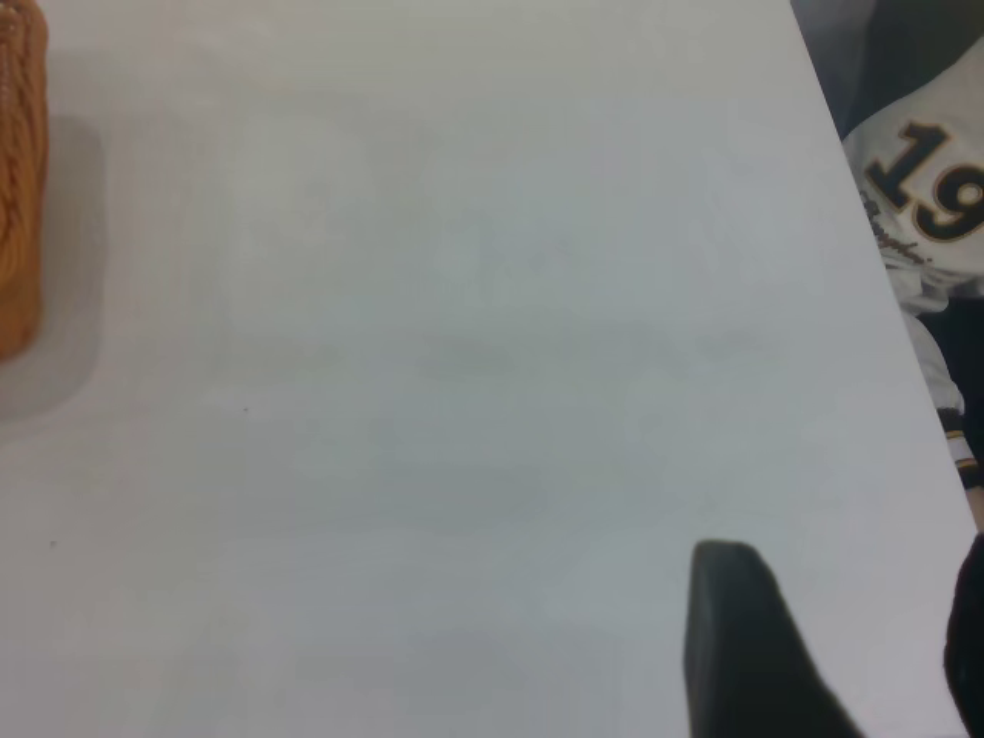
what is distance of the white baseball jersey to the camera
59.6 cm

